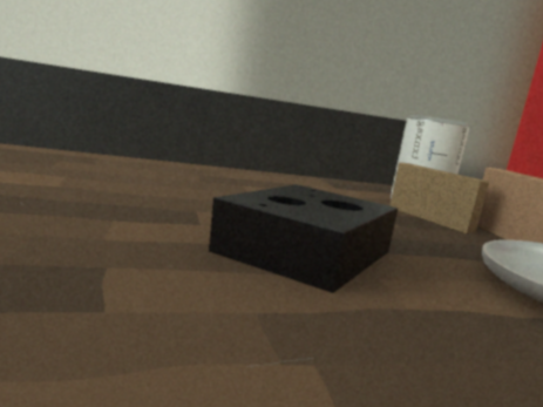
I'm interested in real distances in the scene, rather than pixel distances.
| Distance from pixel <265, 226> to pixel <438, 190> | 28 centimeters |
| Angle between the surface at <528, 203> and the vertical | 0 deg |
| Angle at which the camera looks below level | 12 deg |
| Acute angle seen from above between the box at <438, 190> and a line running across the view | 58 deg |
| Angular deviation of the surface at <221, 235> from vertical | 0 deg |
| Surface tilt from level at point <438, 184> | 90 deg |
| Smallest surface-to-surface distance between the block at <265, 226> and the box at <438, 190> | 15 centimeters |
